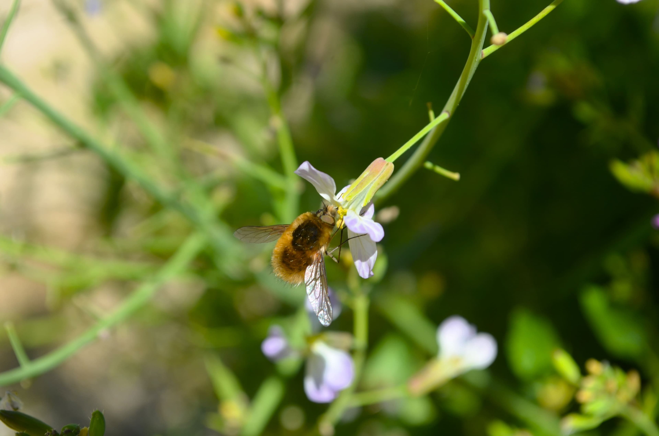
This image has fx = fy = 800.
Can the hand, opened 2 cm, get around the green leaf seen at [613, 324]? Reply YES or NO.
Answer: YES
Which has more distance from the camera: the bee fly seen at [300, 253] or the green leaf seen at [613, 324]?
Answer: the green leaf
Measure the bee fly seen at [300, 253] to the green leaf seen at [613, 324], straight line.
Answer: 6.1 cm
